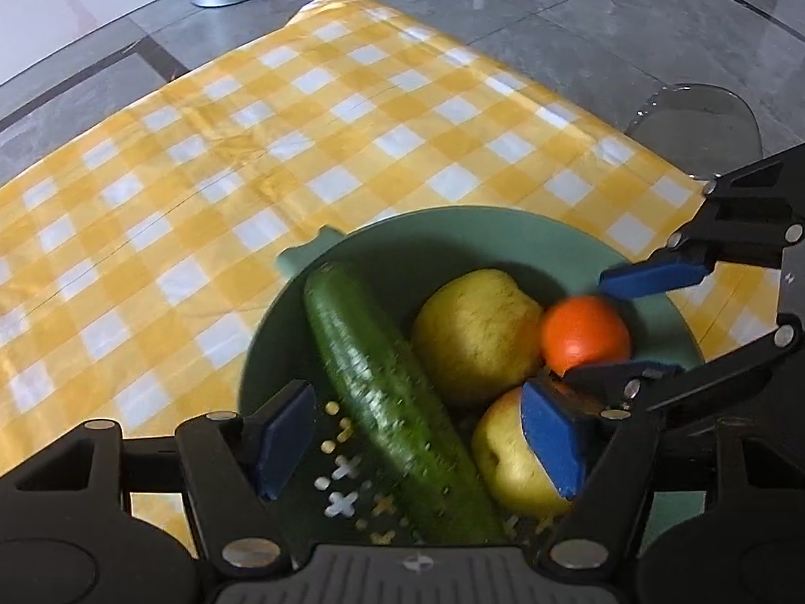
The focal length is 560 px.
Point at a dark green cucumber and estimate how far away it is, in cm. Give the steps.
Position in the image: (383, 388)
Opposite edges: (361, 433), (433, 391)
Size in pixels = √((433 - 361)² + (433 - 391)²) = 83 px
Real size ≈ 3.5 cm
Distance from the camera = focal length × real size / size in pixels = 560 × 3.5 / 83 = 23.6 cm
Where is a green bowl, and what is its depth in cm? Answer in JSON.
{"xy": [404, 256], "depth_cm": 27.2}
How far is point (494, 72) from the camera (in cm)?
48.2
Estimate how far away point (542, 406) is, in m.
0.126
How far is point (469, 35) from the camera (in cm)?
129.2
